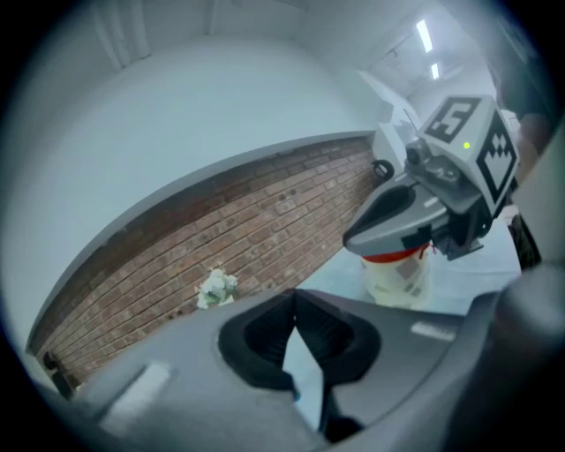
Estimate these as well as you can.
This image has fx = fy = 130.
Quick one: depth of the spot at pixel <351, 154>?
93.0 centimetres

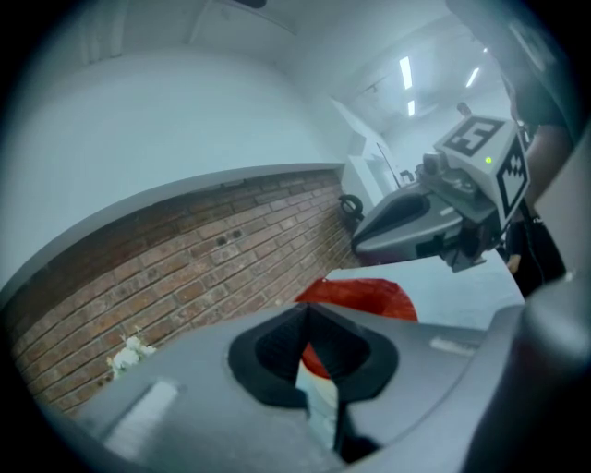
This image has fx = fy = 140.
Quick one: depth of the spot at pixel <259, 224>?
63.5 centimetres

